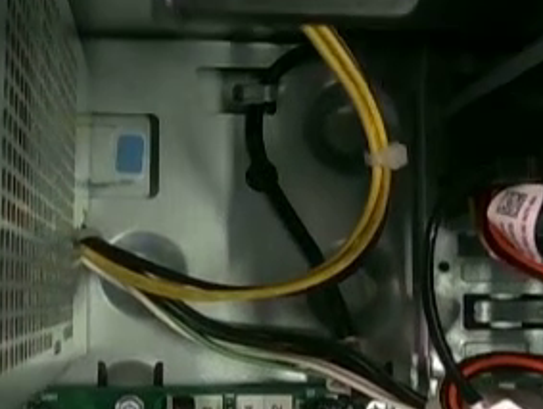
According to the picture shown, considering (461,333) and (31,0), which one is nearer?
(31,0)

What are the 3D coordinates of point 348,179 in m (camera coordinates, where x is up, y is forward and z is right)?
(0.008, 0.246, 0.024)

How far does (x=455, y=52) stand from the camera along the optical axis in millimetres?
250

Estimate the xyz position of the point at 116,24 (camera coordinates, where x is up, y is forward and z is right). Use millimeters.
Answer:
(54, 228, -47)

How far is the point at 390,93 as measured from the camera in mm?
248

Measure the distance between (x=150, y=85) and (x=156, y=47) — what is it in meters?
0.013

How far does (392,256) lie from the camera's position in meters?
0.245

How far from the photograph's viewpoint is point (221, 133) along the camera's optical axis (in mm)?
242

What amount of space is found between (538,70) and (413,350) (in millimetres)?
95

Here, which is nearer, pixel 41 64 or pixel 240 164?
pixel 41 64

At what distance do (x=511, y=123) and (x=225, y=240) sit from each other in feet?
0.291

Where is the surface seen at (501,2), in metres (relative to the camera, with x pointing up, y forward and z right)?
(0.054, 0.214, 0.061)

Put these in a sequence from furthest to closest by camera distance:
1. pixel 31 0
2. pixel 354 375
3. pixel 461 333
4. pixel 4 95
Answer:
pixel 461 333 > pixel 354 375 > pixel 31 0 > pixel 4 95

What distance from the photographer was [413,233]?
0.246 meters

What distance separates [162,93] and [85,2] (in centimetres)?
4.3

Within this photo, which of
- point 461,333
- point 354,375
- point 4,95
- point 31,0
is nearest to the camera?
point 4,95

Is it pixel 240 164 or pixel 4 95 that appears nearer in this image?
pixel 4 95

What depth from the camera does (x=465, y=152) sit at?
0.235m

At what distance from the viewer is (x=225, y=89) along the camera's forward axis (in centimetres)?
24.4

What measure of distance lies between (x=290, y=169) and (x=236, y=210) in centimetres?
2.1

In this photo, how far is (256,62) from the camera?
24.6cm

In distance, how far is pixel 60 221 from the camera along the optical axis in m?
0.165

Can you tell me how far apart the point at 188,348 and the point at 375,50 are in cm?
11.0
